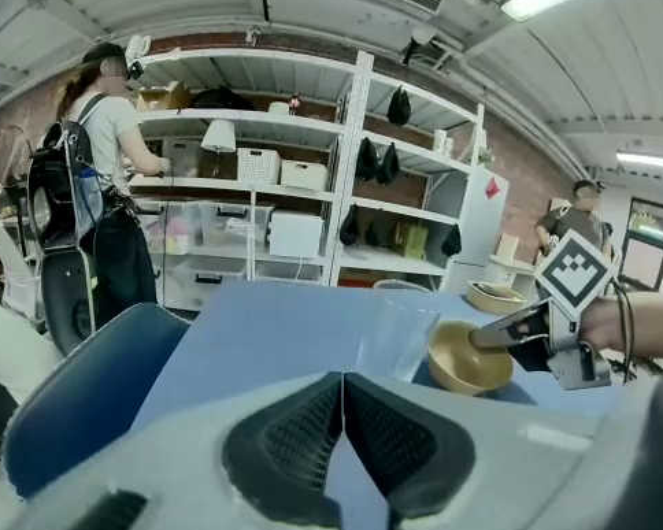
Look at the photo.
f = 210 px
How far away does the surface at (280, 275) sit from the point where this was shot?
about 1.353 m

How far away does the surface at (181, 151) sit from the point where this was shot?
about 1.046 m

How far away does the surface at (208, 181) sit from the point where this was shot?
about 1.096 m

